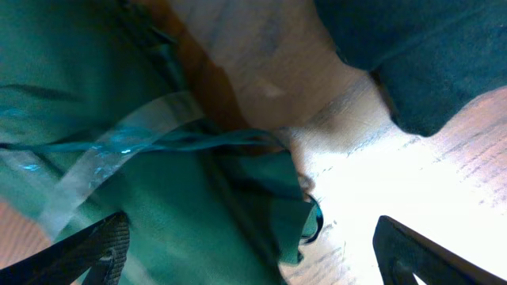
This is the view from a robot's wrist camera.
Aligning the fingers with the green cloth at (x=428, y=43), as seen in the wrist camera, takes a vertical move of 66 millimetres up.
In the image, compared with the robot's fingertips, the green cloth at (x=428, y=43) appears higher.
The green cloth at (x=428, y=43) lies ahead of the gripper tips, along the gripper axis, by 20 millimetres.
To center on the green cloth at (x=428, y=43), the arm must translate right.
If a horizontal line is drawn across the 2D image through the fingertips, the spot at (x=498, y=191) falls above it.
